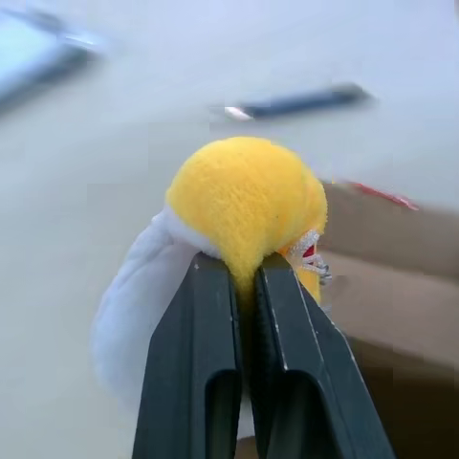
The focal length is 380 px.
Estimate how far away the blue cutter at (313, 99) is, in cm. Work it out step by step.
Actual size ≈ 13.7 cm
Edge pixels: (225, 114), (365, 91)
Size in the image = √((365 − 225)² + (114 − 91)²) = 142 px
Distance = focal length × actual size ÷ size in the image = 380 × 13.7 ÷ 142 = 36.7 cm
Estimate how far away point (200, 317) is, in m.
0.065
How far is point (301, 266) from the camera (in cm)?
10.5
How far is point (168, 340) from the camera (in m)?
0.064
